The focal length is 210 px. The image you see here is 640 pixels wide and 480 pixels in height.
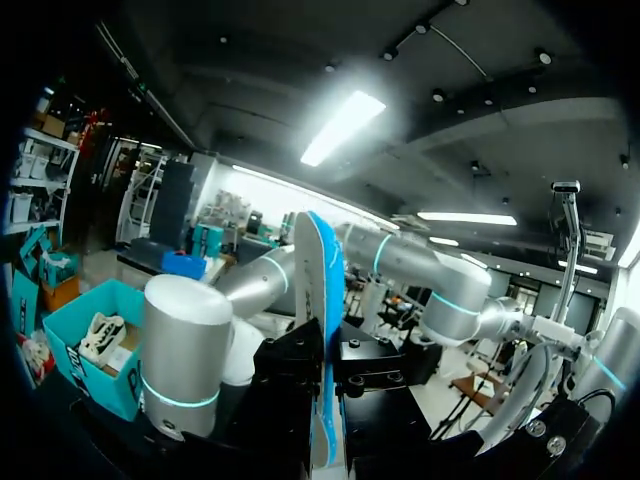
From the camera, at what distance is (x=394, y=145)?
2.993 metres

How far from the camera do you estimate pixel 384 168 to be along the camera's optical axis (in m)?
4.356

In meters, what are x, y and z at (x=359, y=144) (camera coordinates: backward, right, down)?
(-3.754, 0.586, -2.024)

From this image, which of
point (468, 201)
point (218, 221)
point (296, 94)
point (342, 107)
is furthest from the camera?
point (218, 221)

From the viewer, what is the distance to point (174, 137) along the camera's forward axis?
13.422ft

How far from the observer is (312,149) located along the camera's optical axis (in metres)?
2.963

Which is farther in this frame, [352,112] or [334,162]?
[334,162]

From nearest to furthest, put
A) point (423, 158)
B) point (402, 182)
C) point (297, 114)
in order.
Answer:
point (423, 158) → point (297, 114) → point (402, 182)

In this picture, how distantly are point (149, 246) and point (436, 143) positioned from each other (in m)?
3.356

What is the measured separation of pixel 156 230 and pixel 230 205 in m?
5.240

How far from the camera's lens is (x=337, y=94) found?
2363 mm

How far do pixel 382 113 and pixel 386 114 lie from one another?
0.061 metres

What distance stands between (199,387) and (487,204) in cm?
534.3

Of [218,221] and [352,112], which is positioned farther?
[218,221]

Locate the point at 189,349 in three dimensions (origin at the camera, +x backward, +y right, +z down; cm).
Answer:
(-13.3, -11.7, 8.5)

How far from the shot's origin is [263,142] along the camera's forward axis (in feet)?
17.327

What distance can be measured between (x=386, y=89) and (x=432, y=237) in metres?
5.758

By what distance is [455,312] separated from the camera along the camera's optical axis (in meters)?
0.358

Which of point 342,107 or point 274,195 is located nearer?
point 342,107

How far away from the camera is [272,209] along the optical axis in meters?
6.412

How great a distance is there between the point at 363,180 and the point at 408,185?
4.753ft

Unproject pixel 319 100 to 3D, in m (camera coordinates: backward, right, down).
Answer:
(-2.401, -0.139, -2.039)

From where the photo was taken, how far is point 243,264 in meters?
2.167
